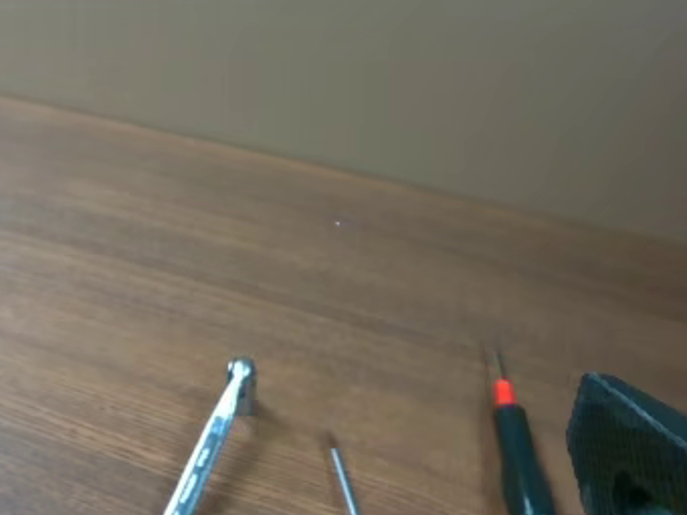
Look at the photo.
1. The red-and-black screwdriver at x=526, y=489 is on the left or the right of the end effector?
right
2. How far is the red-and-black screwdriver at x=526, y=489 from where the picture was taken (centimetres)?
30.3
